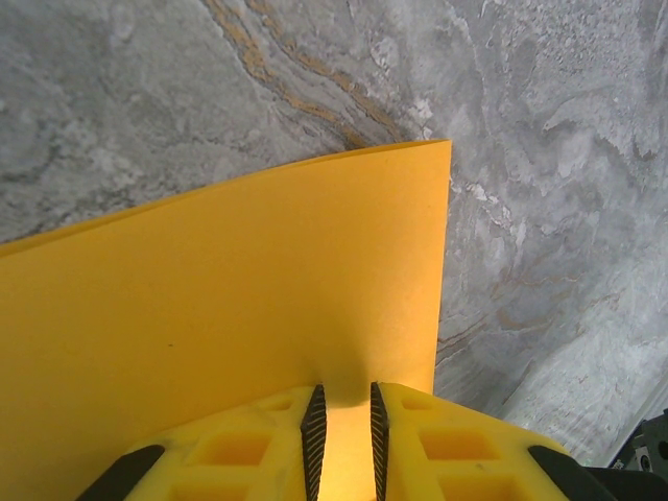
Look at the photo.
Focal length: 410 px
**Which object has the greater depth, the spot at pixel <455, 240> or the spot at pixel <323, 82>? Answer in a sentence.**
The spot at pixel <455, 240> lies farther out.

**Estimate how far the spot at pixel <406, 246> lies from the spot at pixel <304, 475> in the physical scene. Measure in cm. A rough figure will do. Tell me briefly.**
About 5 cm apart.

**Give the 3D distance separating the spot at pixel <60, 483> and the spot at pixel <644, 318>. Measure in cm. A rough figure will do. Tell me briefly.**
Around 34 cm.

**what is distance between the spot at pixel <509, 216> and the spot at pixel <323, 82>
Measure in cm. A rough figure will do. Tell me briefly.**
Estimated: 8 cm.

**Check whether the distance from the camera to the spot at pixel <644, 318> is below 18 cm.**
No

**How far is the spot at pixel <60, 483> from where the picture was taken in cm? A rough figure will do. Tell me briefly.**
Roughly 6 cm.

